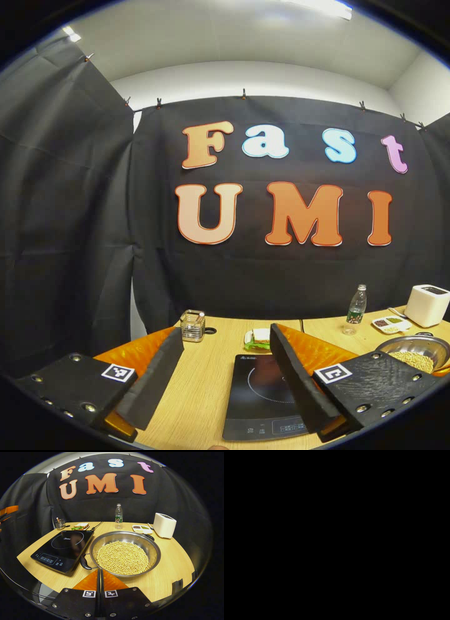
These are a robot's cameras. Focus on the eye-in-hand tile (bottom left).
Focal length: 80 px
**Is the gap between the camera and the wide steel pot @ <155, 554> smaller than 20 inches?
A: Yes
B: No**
A: Yes

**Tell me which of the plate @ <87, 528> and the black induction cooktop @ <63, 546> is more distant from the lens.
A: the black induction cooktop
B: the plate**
B: the plate

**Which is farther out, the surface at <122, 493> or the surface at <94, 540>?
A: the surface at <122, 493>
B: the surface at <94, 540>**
A: the surface at <122, 493>

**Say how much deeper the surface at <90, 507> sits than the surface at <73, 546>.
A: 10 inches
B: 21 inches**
B: 21 inches

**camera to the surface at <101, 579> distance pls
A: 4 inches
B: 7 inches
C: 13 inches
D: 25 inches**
A: 4 inches

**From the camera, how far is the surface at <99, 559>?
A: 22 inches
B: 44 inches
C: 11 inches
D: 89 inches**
C: 11 inches

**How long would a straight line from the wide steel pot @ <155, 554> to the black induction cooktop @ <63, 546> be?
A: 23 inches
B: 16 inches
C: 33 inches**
B: 16 inches

